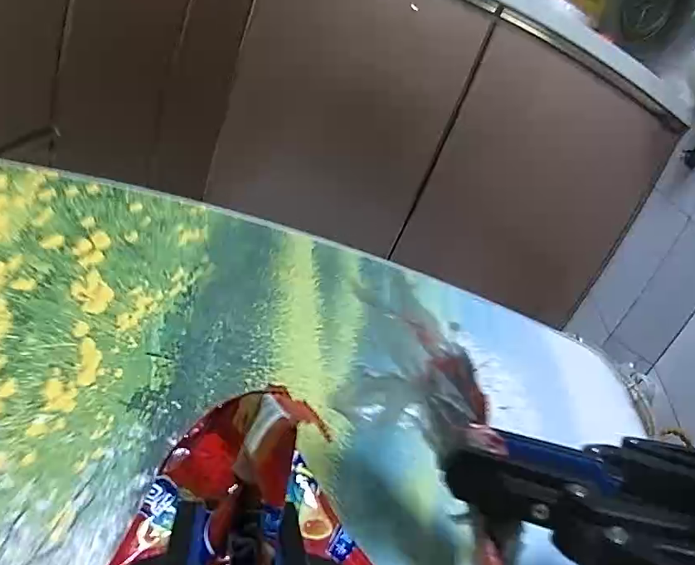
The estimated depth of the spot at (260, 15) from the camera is 93cm.
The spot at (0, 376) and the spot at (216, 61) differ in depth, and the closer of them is the spot at (0, 376).
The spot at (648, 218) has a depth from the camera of 95cm.
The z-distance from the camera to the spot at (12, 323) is 20cm.
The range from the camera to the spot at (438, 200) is 107cm.
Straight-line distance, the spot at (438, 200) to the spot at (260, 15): 52cm.
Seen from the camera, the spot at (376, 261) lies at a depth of 37cm.
